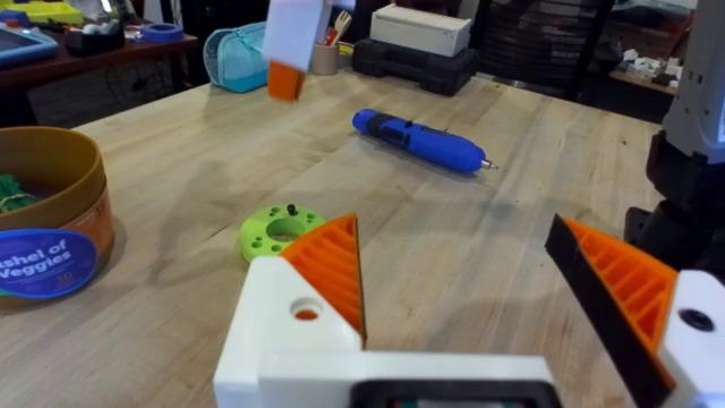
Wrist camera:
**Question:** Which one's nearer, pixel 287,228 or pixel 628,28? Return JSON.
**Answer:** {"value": "pixel 287,228"}

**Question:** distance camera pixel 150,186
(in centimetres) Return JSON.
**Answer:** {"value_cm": 47.9}

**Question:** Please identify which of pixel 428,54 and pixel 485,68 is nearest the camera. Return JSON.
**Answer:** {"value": "pixel 428,54"}

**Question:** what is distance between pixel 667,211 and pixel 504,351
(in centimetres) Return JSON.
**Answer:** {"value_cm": 21.7}

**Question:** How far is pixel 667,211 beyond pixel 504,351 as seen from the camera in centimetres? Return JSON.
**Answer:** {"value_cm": 5.3}

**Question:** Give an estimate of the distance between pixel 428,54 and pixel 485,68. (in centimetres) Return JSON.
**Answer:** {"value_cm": 116.9}

